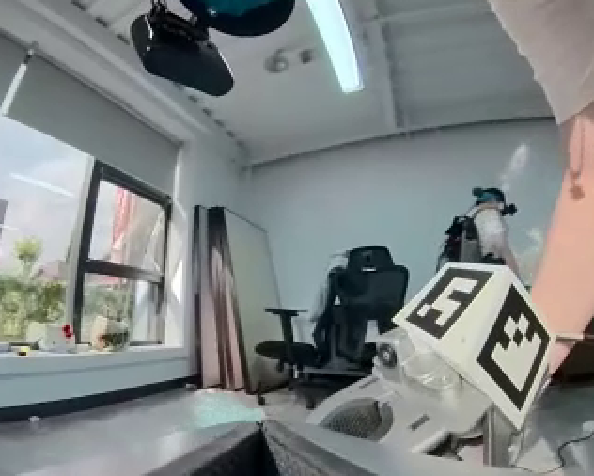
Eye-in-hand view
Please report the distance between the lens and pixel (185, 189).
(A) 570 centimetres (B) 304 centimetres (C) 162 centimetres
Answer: (B) 304 centimetres
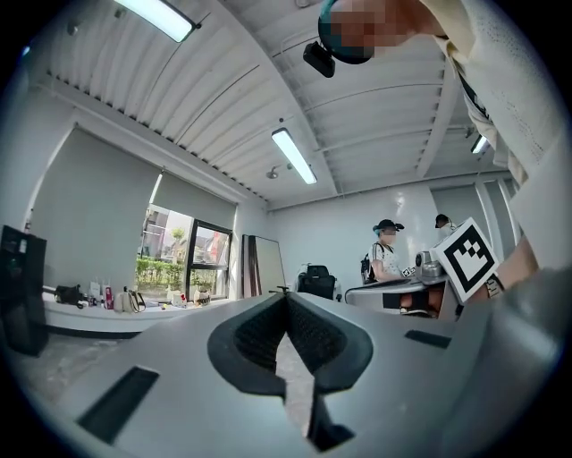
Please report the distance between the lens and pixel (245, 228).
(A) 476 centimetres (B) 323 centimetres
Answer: (B) 323 centimetres
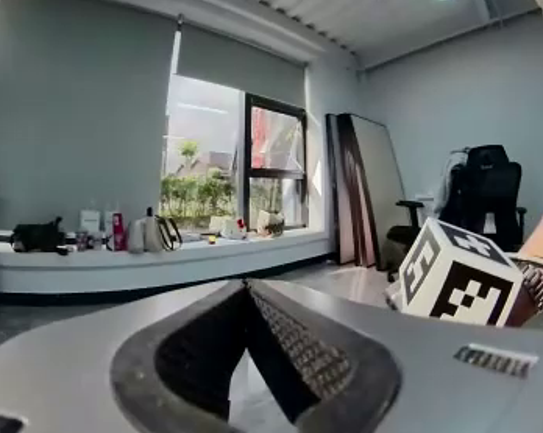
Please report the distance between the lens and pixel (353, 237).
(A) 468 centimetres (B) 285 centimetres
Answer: (B) 285 centimetres
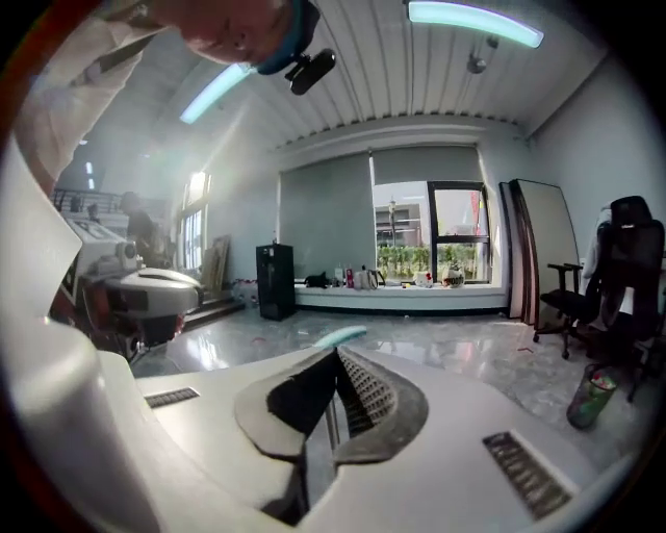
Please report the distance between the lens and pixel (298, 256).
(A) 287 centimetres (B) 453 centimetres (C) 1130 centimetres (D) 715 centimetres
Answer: (A) 287 centimetres
